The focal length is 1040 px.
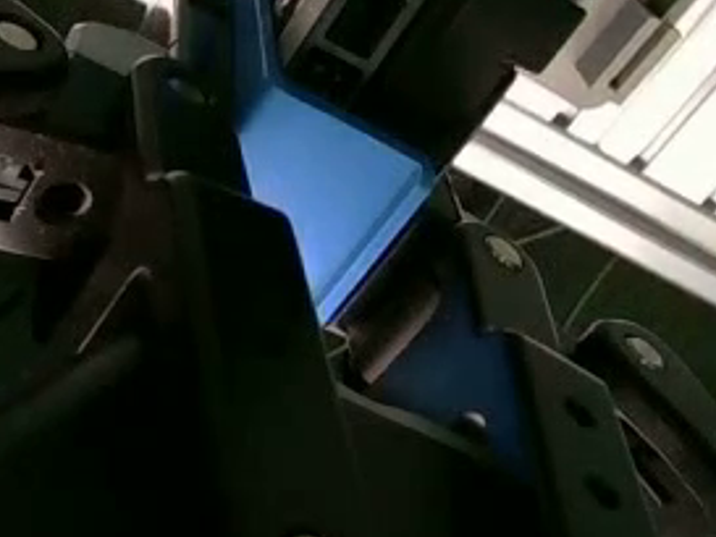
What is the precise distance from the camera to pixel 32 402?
0.252 feet

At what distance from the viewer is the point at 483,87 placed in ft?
0.420

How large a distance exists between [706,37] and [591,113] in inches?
2.08

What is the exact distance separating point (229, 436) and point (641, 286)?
1.559 metres

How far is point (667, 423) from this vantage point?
0.405 feet

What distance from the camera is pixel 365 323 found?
0.449 feet

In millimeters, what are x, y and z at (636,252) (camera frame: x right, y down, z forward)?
(122, -9, 488)

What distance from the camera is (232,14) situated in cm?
14.9

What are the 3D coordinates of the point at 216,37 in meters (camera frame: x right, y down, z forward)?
(-0.020, -0.032, 0.142)

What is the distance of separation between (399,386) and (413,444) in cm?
2.8

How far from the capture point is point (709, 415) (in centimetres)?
12.5

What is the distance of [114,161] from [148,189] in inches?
0.53

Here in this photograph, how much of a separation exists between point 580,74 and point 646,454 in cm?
31.0

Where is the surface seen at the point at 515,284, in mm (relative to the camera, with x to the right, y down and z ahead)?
(18, 2, 127)

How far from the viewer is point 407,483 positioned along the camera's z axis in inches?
3.56

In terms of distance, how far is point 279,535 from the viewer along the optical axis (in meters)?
0.070

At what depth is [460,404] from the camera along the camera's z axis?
11.1 cm

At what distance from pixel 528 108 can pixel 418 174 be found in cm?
32.1
